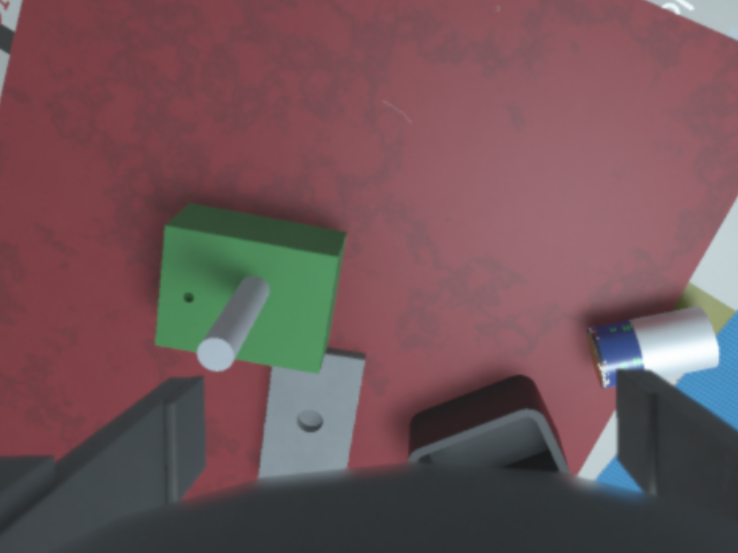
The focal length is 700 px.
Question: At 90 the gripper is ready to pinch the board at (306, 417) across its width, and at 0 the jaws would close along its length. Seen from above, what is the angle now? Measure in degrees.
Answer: 80

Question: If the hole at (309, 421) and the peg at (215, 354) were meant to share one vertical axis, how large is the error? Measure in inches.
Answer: 4

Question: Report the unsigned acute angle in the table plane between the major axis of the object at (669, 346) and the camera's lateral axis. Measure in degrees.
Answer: 15

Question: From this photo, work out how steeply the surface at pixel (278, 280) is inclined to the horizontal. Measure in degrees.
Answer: 0

